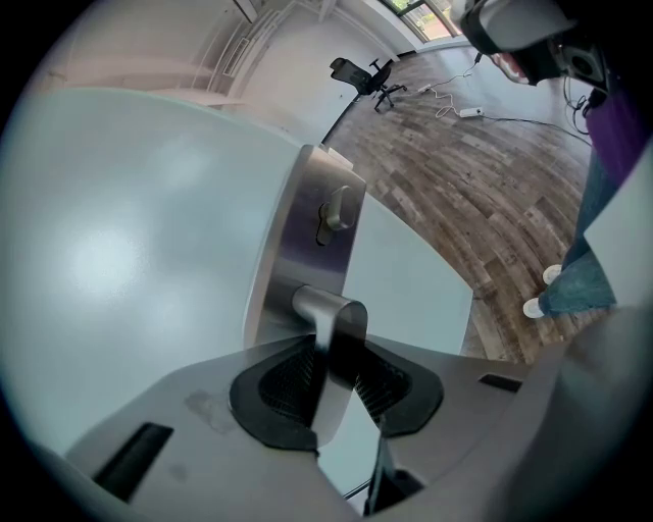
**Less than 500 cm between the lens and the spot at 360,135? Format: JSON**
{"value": true}

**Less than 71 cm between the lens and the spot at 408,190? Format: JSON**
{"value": false}

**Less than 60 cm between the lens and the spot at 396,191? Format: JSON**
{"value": false}

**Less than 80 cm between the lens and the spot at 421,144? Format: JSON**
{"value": false}

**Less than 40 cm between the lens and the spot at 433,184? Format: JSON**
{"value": false}

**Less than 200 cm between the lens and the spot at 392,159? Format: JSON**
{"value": true}

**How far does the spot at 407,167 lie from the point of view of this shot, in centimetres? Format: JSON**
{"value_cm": 125}

